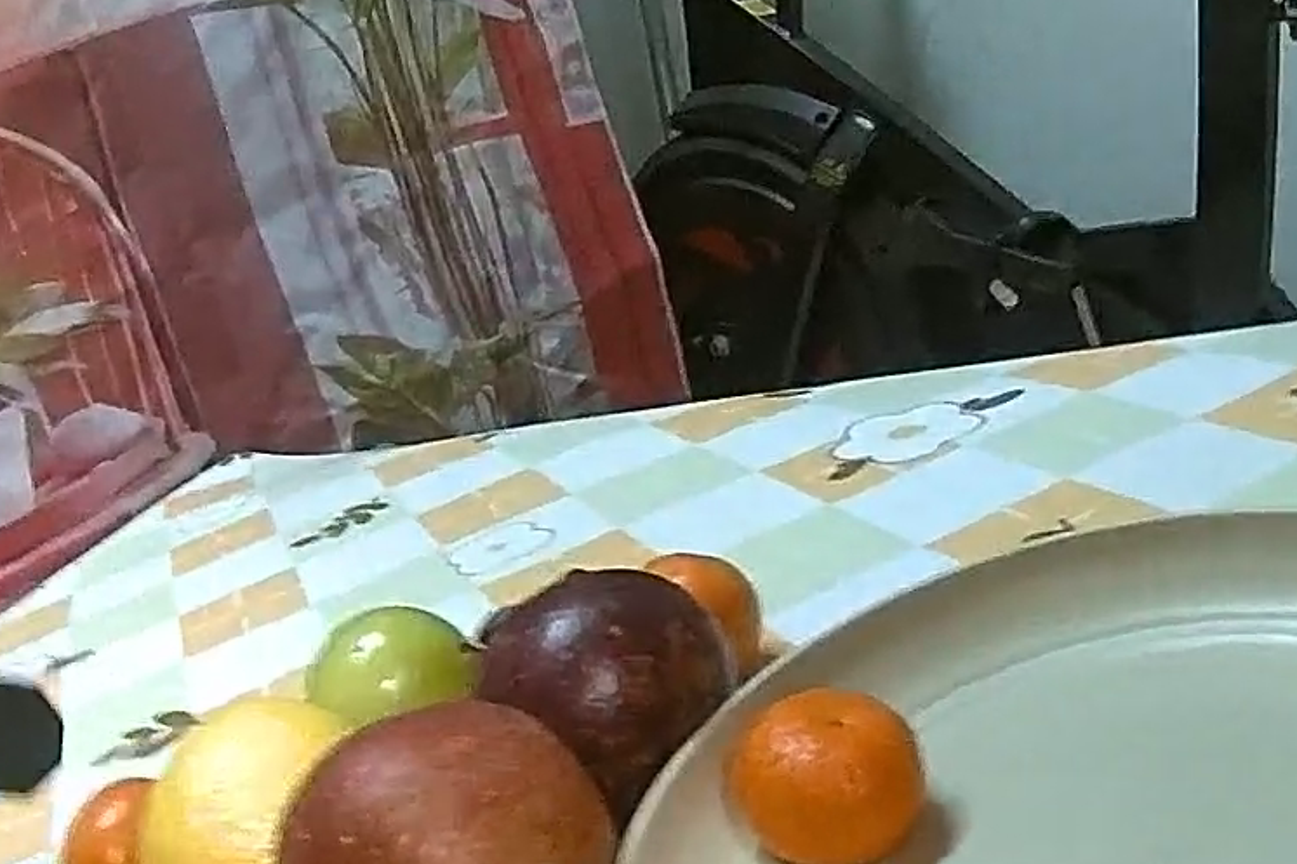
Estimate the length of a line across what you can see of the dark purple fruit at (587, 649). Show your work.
Actual size ≈ 4.6 cm
Edge pixels: (529, 597), (687, 738)
Size in pixels = √((687 - 529)² + (738 - 597)²) = 212 px
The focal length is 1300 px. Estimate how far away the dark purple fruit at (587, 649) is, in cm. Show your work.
Depth = focal length · actual size / size in pixels = 1300 · 4.6 / 212 = 28.2 cm
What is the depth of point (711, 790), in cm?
26.2
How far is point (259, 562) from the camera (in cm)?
55.2
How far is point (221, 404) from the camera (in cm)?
105.7
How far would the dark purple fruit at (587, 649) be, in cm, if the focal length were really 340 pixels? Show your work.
Depth = focal length · actual size / size in pixels = 340 · 4.6 / 212 = 7.4 cm
